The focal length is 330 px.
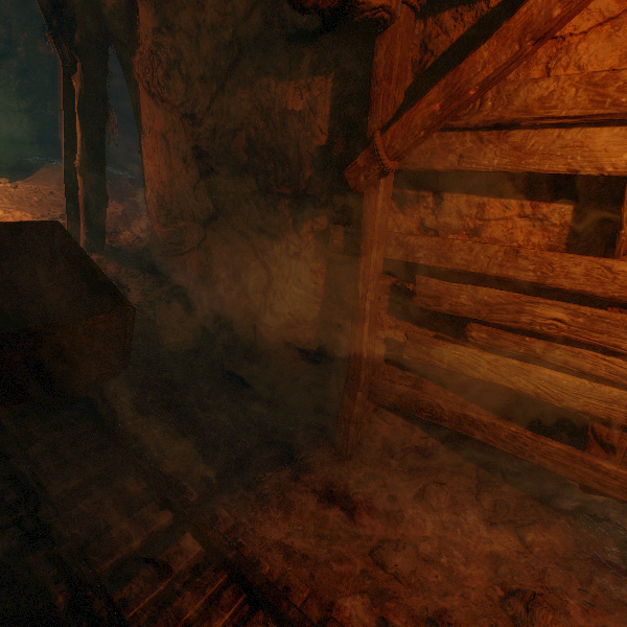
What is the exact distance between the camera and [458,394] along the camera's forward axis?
317 cm

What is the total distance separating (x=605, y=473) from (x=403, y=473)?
1.52 meters

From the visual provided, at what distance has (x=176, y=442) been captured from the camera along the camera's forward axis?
344 centimetres

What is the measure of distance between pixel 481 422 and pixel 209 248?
12.8ft

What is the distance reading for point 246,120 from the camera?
345 centimetres

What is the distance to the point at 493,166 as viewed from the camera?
2.20 meters

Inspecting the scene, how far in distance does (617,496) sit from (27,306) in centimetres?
511

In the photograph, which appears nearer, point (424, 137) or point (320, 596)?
point (424, 137)

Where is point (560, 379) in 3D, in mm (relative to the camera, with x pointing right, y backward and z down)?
(1697, -2325, 454)

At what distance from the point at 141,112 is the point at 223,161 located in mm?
1693

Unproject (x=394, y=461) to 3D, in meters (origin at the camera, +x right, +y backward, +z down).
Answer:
(0.79, -3.29, 1.44)

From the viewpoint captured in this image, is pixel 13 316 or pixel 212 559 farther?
pixel 13 316

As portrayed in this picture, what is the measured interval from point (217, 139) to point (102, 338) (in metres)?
2.49

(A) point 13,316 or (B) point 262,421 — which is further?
(B) point 262,421

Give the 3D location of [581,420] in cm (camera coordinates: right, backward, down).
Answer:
(226, -286, 90)

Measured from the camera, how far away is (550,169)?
6.73 feet

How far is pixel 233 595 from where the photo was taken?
223 cm

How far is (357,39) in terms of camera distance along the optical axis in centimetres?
225

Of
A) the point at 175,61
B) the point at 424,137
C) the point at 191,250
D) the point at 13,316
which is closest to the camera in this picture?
the point at 424,137

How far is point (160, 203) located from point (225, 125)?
1.76m

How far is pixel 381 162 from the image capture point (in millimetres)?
2224

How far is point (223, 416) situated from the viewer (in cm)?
377

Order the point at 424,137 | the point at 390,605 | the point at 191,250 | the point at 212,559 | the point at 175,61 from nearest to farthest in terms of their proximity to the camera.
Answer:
the point at 424,137 → the point at 390,605 → the point at 212,559 → the point at 175,61 → the point at 191,250
